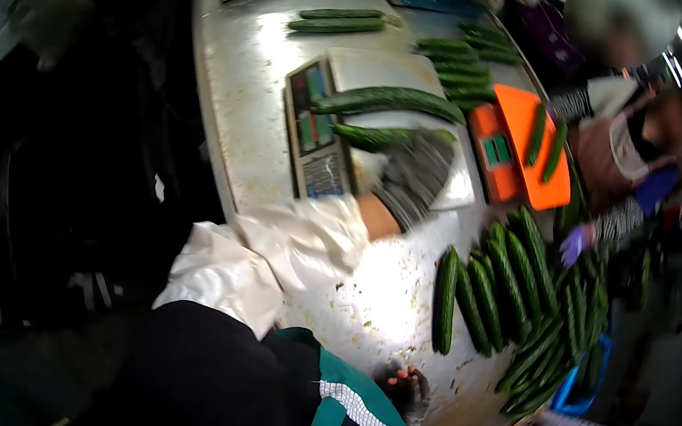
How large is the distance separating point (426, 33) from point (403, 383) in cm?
87.6

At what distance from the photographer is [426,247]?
0.542 meters

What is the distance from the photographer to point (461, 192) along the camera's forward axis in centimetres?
46.1

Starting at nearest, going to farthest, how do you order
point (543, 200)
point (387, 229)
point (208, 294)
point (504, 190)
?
1. point (208, 294)
2. point (387, 229)
3. point (543, 200)
4. point (504, 190)

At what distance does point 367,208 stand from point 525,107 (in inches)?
22.03

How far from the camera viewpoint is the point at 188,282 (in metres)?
0.213

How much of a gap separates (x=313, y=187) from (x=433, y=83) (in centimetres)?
31.2

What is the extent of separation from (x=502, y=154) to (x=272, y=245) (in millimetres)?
561

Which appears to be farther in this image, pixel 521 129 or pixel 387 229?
pixel 521 129

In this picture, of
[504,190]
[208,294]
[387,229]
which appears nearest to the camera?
[208,294]

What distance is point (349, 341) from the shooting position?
1.539 ft

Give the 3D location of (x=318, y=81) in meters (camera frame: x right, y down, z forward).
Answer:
(-0.041, -0.241, 0.465)

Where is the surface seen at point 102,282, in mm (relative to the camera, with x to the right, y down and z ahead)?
(-1323, 393, 1060)

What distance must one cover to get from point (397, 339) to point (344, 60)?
537 millimetres

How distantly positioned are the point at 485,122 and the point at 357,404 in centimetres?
62.9

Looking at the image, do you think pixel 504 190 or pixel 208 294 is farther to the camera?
pixel 504 190

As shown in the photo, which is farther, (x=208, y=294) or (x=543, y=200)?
(x=543, y=200)

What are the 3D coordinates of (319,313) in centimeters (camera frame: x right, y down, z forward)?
(-3.8, 17.9, 46.8)

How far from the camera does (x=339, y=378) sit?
0.825ft

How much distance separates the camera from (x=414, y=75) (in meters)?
0.469

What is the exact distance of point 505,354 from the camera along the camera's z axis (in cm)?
54.4

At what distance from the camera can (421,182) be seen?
0.921 feet

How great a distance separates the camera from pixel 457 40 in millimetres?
663
